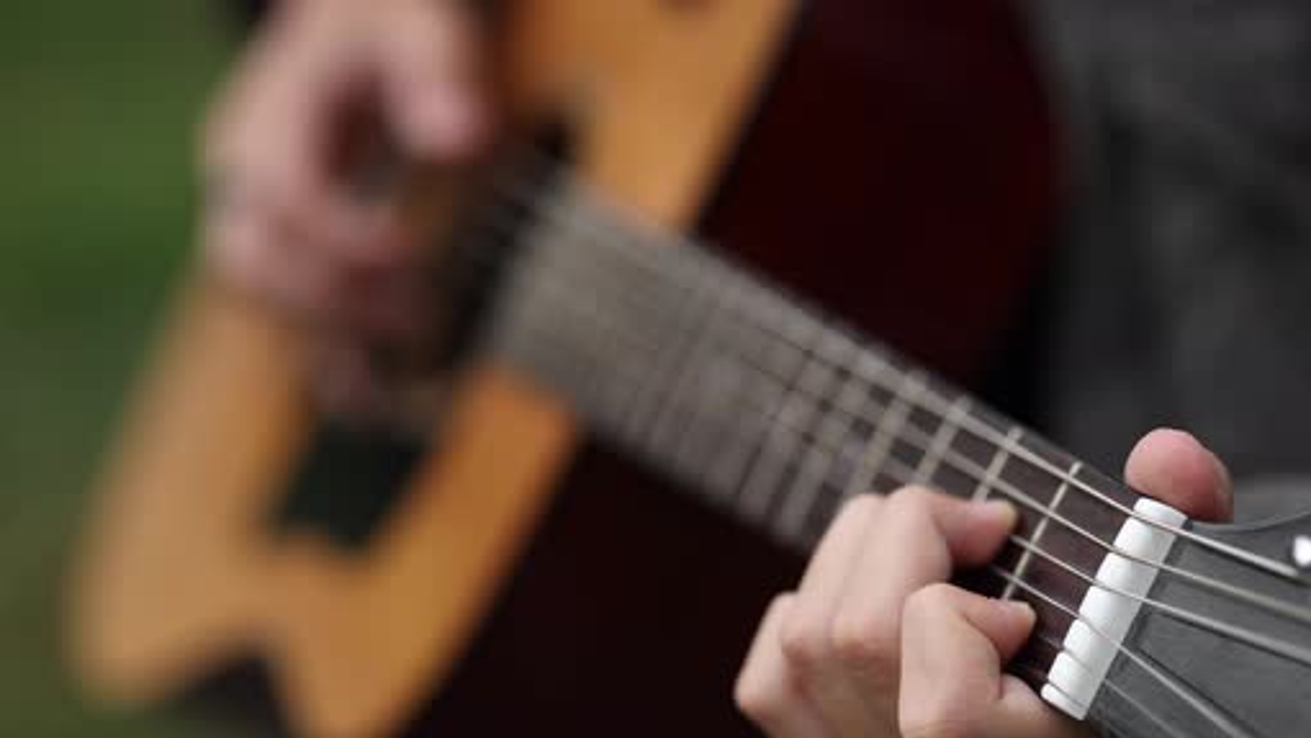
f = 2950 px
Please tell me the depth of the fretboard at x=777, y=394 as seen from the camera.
0.700 meters.

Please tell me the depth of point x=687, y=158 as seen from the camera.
0.801 meters.

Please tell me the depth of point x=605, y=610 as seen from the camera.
0.819 meters.

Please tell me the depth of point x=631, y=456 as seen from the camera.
0.795 meters.

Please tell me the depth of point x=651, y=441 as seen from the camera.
0.769 meters.

